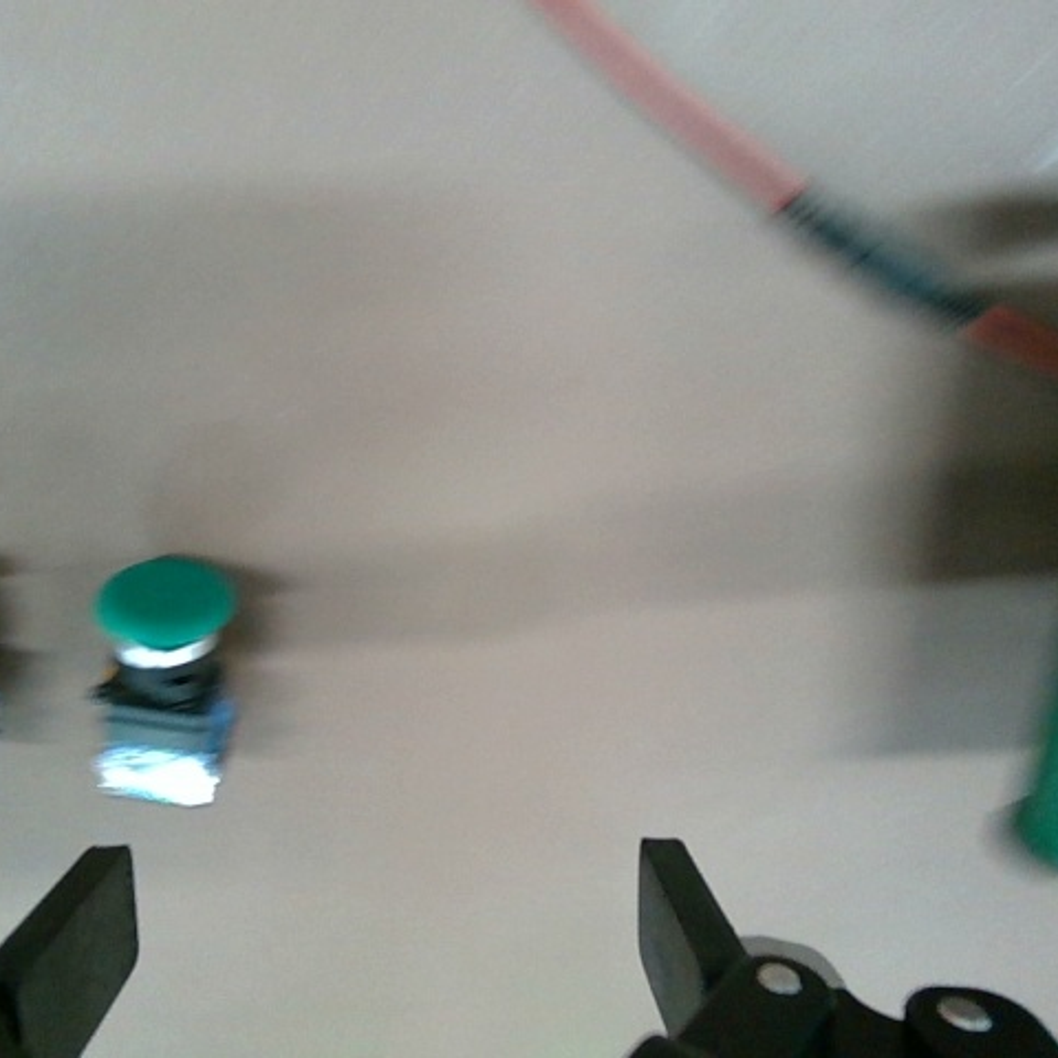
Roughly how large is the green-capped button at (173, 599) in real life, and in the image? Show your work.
Actual span: about 3.8 cm
Endpoints: (102, 624), (227, 582)
Span in the image = sqrt((227 - 102)^2 + (624 - 582)^2) = 132 px
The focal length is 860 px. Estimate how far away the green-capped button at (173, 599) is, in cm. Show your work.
Distance from the camera = focal length * actual span / span in the image = 860 * 3.8 / 132 = 24.8 cm
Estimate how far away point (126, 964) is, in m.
0.147
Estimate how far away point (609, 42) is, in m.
0.200
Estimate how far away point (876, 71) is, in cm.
20.2
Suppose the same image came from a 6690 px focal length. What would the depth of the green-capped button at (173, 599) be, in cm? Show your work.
Distance from the camera = focal length * actual span / span in the image = 6690 * 3.8 / 132 = 192.6 cm
